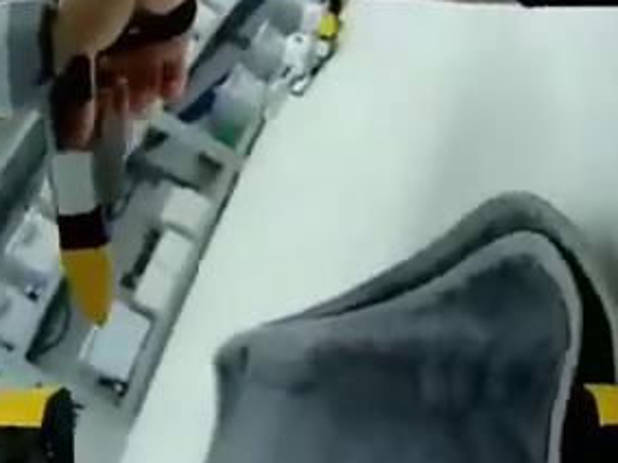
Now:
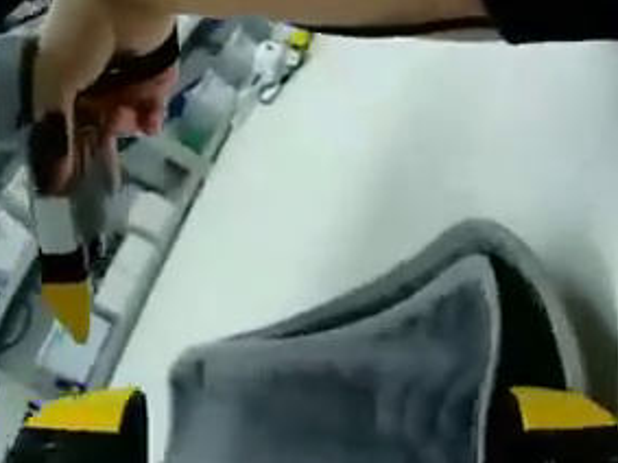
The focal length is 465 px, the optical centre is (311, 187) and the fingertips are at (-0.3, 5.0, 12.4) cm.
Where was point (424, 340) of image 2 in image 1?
[463, 313]
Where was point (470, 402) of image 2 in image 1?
[520, 377]
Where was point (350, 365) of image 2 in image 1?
[389, 341]
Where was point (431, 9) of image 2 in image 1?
out of view
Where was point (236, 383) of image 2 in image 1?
[279, 365]
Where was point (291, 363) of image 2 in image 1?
[331, 342]
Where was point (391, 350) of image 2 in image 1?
[430, 324]
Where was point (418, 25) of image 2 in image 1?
out of view
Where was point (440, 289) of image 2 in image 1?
[478, 264]
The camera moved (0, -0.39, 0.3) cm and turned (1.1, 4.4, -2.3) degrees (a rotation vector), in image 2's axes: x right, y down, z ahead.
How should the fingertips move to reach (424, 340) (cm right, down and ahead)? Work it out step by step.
Same point in image 1: (463, 313)
Lens distortion: too large to triangulate
Estimated depth: about 15.9 cm
Right of the camera: about 4.1 cm
Down from the camera: about 5.6 cm
Offset = (right, down, depth) - fingertips = (4.1, 5.6, 15.9) - (-0.3, 5.0, 12.4) = (4.4, 0.6, 3.5) cm
Between the fingers? no
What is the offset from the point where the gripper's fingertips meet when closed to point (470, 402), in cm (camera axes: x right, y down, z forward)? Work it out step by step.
Same point in image 1: (520, 377)
Lens distortion: too large to triangulate
Estimated depth: about 13.0 cm
Right of the camera: about 5.1 cm
Down from the camera: about 6.8 cm
Offset = (right, down, depth) - fingertips = (5.1, 6.8, 13.0) - (-0.3, 5.0, 12.4) = (5.4, 1.8, 0.6) cm
Between the fingers? no
